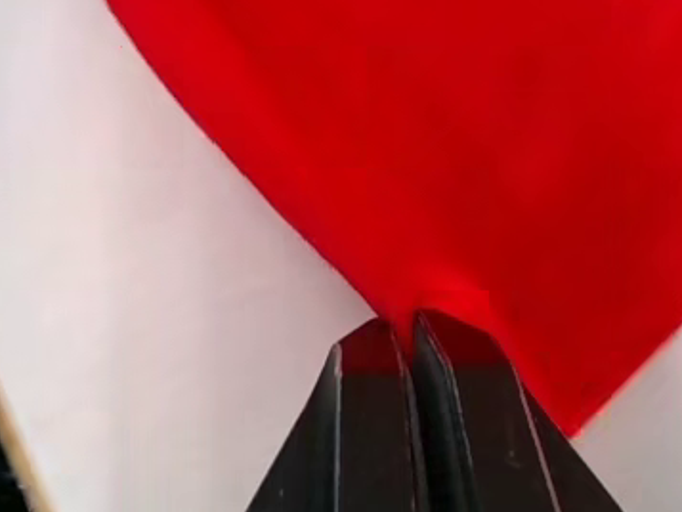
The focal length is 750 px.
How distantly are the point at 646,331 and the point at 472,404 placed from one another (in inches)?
2.47

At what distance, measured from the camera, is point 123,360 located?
18.9 centimetres

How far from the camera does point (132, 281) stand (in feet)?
0.639

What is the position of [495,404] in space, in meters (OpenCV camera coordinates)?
(0.014, 0.014, 0.070)

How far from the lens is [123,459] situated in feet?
0.589

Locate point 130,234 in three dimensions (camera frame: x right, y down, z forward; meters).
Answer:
(-0.055, -0.006, 0.200)

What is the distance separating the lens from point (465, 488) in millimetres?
63

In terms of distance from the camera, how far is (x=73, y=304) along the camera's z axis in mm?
204

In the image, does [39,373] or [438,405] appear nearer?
[438,405]

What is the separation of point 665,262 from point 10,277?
178 millimetres

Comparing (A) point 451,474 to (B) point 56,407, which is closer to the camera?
(A) point 451,474

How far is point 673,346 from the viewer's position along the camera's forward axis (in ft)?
0.390

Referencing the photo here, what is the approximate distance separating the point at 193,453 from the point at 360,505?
117 mm

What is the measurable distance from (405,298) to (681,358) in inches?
1.82

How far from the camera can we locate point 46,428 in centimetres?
19.4

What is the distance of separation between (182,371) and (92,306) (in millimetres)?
38

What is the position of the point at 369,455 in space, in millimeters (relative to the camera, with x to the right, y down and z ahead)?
(3, 17, 65)

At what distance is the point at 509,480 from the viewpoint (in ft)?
0.205

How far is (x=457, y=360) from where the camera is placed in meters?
0.076
